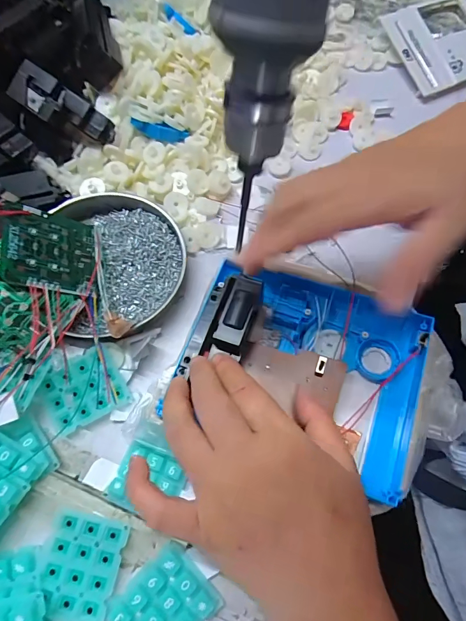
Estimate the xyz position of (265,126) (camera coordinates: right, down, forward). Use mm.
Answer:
(11, -60, 124)

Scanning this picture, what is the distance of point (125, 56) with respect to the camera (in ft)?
1.285

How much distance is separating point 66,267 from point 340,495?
9.92 inches

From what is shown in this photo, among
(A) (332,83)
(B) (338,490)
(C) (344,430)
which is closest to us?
(B) (338,490)

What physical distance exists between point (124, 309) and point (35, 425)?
109 millimetres

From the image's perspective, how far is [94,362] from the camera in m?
0.285

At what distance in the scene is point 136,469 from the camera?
195 mm

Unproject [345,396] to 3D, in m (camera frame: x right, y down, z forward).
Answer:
(0.085, 0.065, 0.276)

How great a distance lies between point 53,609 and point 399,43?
61.7 cm

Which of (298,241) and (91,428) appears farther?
(91,428)

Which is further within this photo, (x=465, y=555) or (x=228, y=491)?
(x=465, y=555)

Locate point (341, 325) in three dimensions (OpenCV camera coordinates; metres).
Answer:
(0.082, 0.012, 0.280)

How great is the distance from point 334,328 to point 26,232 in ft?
0.807

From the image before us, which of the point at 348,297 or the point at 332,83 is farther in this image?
the point at 332,83

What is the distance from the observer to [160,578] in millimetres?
224

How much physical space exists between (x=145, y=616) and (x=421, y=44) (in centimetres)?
59.5

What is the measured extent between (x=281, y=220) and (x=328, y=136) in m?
0.237

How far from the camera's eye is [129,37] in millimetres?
405

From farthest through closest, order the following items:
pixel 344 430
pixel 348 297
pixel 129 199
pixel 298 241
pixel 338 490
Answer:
1. pixel 129 199
2. pixel 348 297
3. pixel 344 430
4. pixel 298 241
5. pixel 338 490

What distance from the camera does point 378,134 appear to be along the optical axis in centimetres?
40.1

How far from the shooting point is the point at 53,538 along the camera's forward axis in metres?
0.235

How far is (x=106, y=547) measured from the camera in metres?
0.232

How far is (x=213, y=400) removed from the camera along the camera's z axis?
0.202 metres
